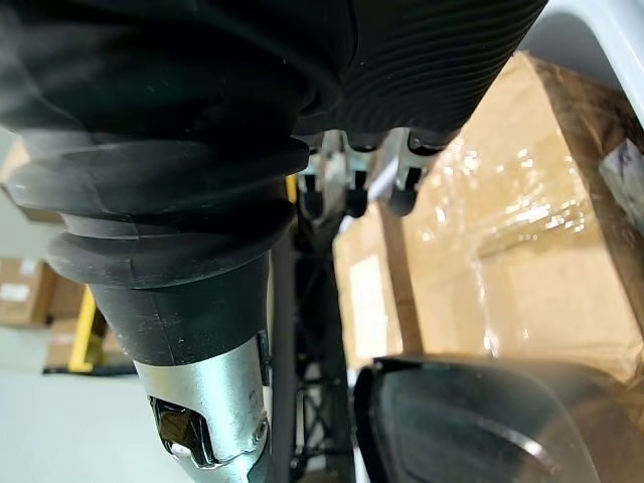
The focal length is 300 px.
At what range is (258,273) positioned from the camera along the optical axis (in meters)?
0.079

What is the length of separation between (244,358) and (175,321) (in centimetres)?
2.5

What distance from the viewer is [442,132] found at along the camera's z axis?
0.101 meters

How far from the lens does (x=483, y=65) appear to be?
7.4 cm

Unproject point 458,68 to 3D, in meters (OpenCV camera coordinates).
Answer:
(0.035, -0.045, 0.073)

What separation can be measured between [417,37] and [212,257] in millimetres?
61

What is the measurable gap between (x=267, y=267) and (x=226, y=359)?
28 mm

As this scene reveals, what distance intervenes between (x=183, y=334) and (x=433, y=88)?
0.089 metres

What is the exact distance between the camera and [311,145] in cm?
12.0

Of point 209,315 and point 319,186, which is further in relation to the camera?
point 319,186

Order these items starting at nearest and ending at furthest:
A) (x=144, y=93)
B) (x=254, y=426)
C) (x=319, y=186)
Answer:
1. (x=144, y=93)
2. (x=254, y=426)
3. (x=319, y=186)

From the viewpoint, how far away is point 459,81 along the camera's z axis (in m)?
0.078

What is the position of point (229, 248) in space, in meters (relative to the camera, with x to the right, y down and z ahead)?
(-0.017, -0.001, 0.063)

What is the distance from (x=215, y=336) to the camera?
78 mm

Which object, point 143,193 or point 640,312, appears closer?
point 143,193

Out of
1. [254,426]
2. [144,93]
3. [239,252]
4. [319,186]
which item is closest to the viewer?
[144,93]

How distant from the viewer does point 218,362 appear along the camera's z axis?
83mm

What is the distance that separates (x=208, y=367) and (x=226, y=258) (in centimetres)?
3.7

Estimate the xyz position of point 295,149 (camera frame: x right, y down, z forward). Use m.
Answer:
(-0.004, -0.023, 0.067)

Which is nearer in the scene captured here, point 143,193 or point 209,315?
point 143,193

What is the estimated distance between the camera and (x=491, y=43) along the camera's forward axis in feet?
0.221

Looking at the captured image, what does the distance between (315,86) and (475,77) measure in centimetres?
4.5

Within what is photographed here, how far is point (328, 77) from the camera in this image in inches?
2.41
